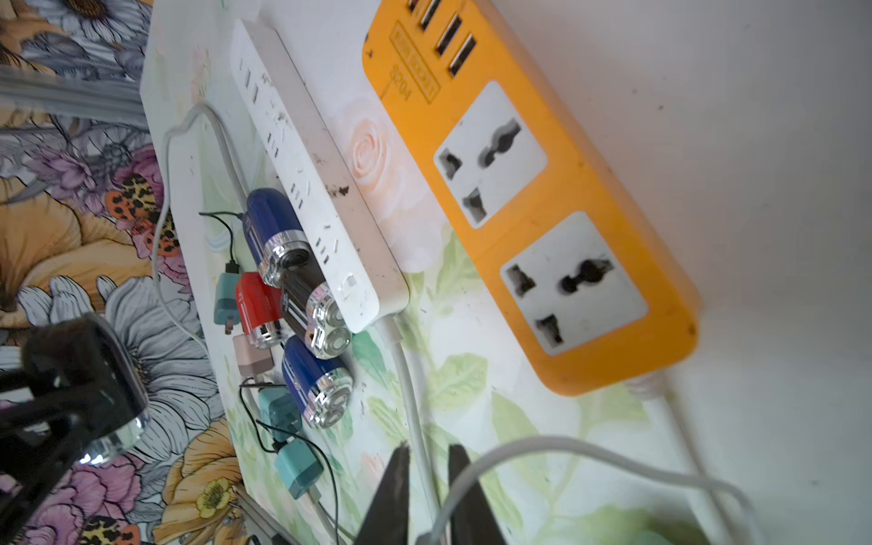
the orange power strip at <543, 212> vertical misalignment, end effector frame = up: 2.5 inches
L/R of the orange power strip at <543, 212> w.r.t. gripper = right
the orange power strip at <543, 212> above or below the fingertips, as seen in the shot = above
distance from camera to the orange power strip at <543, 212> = 3.9 inches
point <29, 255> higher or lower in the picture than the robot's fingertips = higher
